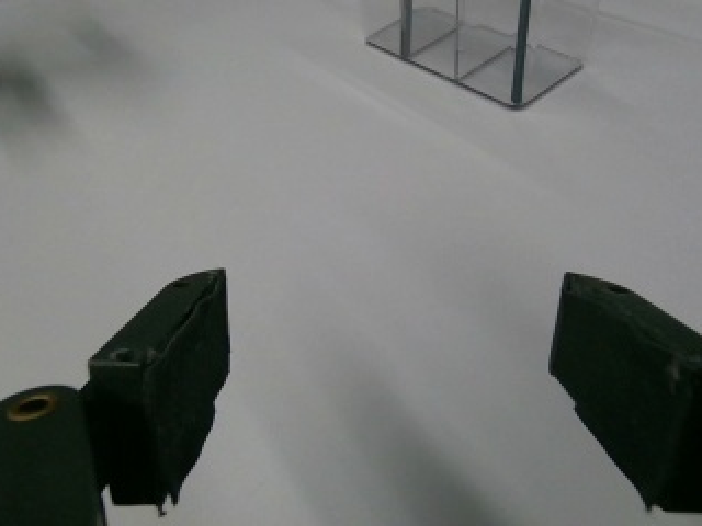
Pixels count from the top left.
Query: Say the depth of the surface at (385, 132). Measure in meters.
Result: ~0.255 m
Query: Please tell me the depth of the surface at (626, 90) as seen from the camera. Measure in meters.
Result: ~0.245 m
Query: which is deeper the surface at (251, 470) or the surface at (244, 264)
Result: the surface at (244, 264)
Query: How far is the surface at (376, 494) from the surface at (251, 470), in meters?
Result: ~0.042 m
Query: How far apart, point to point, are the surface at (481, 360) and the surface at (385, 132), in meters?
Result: ~0.139 m
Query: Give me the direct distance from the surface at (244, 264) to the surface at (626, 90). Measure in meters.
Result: ~0.211 m
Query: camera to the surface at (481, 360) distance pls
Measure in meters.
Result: ~0.167 m
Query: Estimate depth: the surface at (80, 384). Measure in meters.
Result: ~0.188 m
